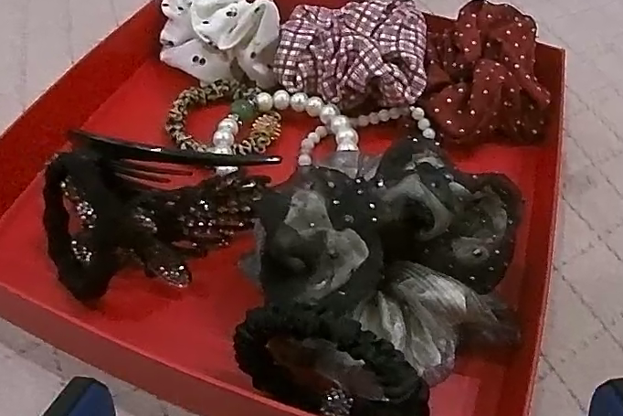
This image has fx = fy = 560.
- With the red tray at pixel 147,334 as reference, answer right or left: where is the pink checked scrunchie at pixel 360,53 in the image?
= right
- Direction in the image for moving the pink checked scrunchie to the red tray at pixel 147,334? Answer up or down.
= down
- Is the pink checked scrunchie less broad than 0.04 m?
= No.
